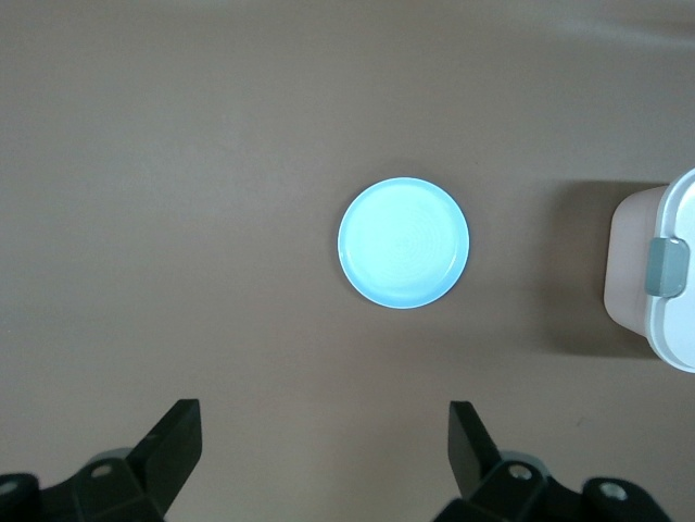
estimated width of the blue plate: 19 cm.
